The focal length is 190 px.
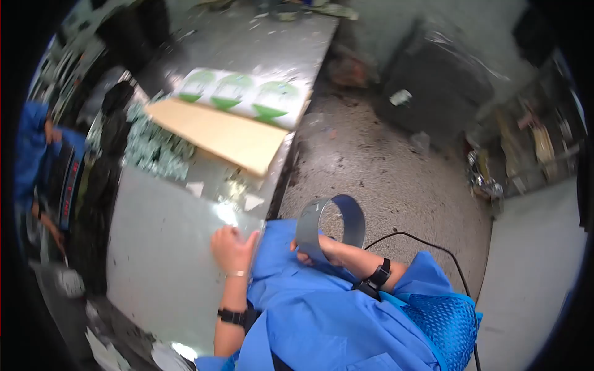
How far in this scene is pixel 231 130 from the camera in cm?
51.5

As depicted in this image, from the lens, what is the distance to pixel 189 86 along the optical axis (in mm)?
549

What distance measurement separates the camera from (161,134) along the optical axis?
493mm

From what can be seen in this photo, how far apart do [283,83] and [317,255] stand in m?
0.538

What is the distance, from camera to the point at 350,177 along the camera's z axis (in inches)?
49.72

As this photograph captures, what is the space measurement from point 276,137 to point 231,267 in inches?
14.44

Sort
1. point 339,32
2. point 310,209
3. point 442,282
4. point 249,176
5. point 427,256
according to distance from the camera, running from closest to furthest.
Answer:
point 442,282
point 427,256
point 310,209
point 249,176
point 339,32

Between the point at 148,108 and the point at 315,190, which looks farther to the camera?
the point at 315,190

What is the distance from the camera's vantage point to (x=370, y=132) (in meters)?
1.360

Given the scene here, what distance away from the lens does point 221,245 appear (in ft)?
1.332

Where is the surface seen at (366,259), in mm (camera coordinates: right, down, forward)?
(133, 159, 360)

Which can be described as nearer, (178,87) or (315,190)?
(178,87)

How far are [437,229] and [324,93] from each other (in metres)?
1.430

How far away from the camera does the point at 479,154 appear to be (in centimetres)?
132.4

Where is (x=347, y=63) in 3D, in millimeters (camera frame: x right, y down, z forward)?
(349, -944, 1243)

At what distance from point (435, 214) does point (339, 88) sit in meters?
1.317

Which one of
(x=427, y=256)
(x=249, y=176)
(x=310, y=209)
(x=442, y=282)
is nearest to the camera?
(x=442, y=282)

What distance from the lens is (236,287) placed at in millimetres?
363

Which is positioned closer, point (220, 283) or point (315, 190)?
point (220, 283)

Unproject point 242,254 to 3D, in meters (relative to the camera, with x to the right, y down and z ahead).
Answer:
(-0.140, 0.163, 0.403)

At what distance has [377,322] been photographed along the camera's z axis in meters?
0.161

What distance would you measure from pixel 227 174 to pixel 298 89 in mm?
356

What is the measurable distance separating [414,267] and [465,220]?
65.46 inches
